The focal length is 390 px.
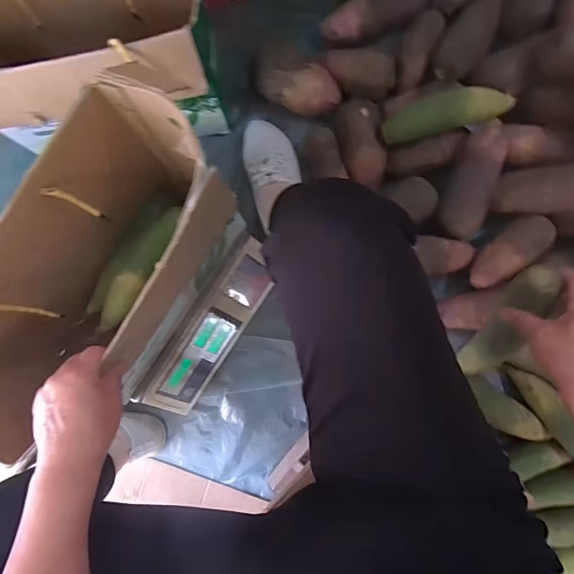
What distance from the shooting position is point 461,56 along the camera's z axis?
65.6 cm

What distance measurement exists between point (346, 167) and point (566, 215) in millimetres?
375

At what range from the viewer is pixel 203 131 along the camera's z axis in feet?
2.26

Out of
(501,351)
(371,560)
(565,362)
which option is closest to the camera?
(371,560)

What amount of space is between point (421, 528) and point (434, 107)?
0.57 metres

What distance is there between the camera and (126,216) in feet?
1.82

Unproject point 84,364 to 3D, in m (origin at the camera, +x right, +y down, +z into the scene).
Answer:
(-0.187, 0.072, 0.338)

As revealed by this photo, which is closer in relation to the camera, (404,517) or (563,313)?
(404,517)

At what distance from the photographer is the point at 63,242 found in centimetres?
46.0

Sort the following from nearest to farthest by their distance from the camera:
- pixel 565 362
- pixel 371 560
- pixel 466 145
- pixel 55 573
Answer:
pixel 55 573, pixel 371 560, pixel 565 362, pixel 466 145

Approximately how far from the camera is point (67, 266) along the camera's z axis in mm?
481

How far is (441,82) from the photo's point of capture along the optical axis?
685mm

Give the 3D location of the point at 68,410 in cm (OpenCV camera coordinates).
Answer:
(-18.7, 10.6, 31.2)

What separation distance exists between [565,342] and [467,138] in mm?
375

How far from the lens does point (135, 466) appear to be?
2.337 feet

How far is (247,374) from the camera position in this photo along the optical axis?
2.351ft

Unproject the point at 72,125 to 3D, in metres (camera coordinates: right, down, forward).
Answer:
(-0.208, -0.154, 0.376)

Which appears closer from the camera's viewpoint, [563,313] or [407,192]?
[563,313]

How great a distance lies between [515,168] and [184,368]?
62.4cm

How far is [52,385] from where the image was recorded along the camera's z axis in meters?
0.32

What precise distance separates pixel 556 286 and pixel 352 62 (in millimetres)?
478

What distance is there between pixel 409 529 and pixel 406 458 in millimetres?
56

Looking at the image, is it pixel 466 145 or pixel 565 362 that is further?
pixel 466 145
